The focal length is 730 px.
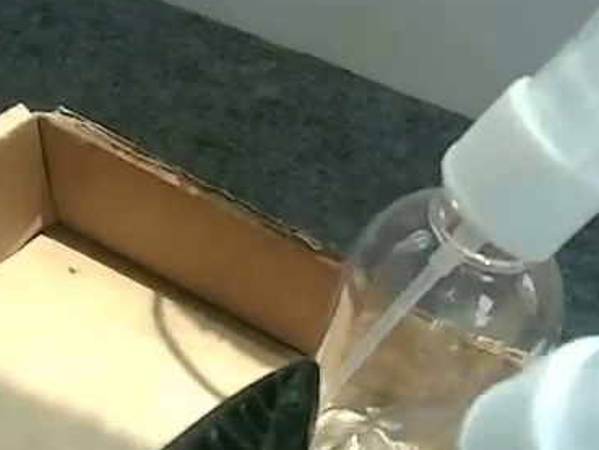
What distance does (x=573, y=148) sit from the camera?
9.5 centimetres

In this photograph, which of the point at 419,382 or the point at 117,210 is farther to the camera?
the point at 117,210

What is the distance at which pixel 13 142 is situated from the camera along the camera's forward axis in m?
0.198

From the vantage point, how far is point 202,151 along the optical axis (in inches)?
10.25

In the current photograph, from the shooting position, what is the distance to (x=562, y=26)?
0.861 feet

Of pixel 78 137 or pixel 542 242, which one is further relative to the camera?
pixel 78 137

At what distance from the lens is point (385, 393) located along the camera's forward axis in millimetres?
136

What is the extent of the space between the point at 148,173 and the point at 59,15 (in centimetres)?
12.9

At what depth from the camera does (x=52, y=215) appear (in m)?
0.225

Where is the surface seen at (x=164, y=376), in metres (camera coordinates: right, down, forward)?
(-0.036, 0.040, 0.201)

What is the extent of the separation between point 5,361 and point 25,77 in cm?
11.5

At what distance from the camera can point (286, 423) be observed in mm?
113

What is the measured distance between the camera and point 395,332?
0.131 metres

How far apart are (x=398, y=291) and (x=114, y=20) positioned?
0.215 meters

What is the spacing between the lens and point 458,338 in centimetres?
12.4

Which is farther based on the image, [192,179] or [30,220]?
[30,220]

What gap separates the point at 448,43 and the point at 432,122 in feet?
0.105

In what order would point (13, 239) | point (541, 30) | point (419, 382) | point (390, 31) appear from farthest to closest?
point (390, 31), point (541, 30), point (13, 239), point (419, 382)

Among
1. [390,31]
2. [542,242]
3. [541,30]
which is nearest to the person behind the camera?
[542,242]

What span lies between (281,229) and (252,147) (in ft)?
0.271

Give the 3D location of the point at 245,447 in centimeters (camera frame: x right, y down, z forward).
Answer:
(-0.7, 3.1, 10.4)

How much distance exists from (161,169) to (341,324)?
0.259 feet

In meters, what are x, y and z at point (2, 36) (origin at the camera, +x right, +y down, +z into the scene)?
(-0.106, -0.068, 0.282)
